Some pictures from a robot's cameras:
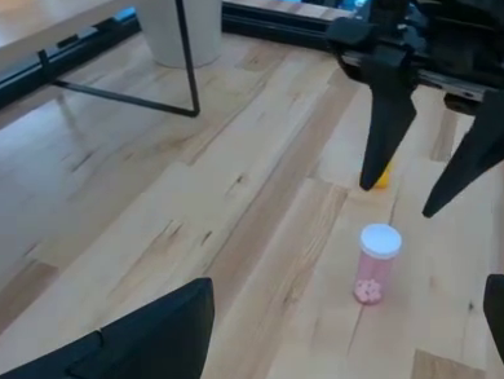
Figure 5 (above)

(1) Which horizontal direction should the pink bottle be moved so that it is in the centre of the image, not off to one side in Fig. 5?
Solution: left
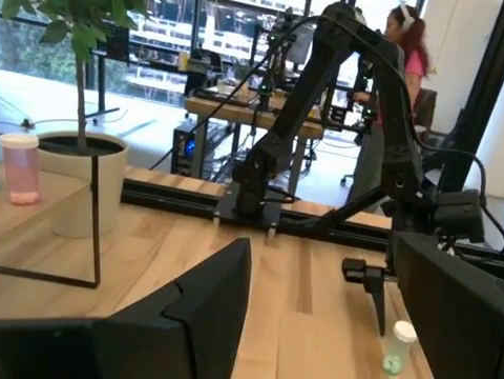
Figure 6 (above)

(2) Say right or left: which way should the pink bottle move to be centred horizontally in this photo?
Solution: right
